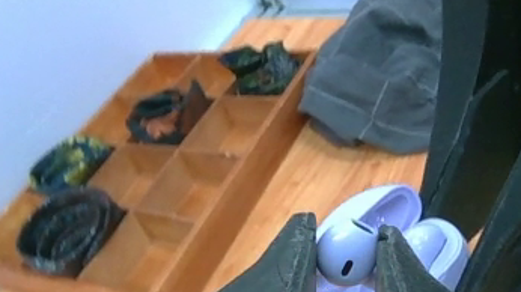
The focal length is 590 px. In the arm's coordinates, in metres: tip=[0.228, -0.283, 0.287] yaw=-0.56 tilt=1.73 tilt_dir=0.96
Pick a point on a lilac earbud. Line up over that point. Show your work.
Lilac earbud: at (348, 244)
Where the gripper would land: (346, 233)
Offset right in the picture ≈ 0.001 m
Offset up in the picture ≈ -0.008 m
Picture right, in the arm's axes = (cos(yaw), sin(yaw)) = (cos(-0.56), sin(-0.56)) = (0.847, -0.531)
Picture up, in the arm's axes = (-sin(yaw), cos(yaw)) = (0.531, 0.847)
Move = offset right · picture right + offset up · picture up = 0.001 · (0.847, -0.531) + (-0.008) · (0.531, 0.847) = (-0.003, -0.007) m
Goal = tip + move = (0.228, -0.283) + (-0.003, -0.007) = (0.225, -0.290) m
Length of the move = √((-0.003)² + (-0.007)²) = 0.008 m
Lined up to begin with (within 0.02 m)? 0.008 < 0.02, so yes
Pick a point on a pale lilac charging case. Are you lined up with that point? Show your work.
Pale lilac charging case: at (389, 203)
Where the gripper would land: (346, 233)
Offset right in the picture ≈ 0.006 m
Offset up in the picture ≈ 0.028 m
Picture right, in the arm's axes = (cos(yaw), sin(yaw)) = (cos(-0.56), sin(-0.56)) = (0.847, -0.531)
Picture up, in the arm's axes = (-sin(yaw), cos(yaw)) = (0.531, 0.847)
Move = offset right · picture right + offset up · picture up = 0.006 · (0.847, -0.531) + 0.028 · (0.531, 0.847) = (0.020, 0.021) m
Goal = tip + move = (0.228, -0.283) + (0.020, 0.021) = (0.248, -0.262) m
Length of the move = √(0.020² + 0.021²) = 0.029 m
Lined up (within 0.02 m)? 0.029 ≥ 0.02, so no
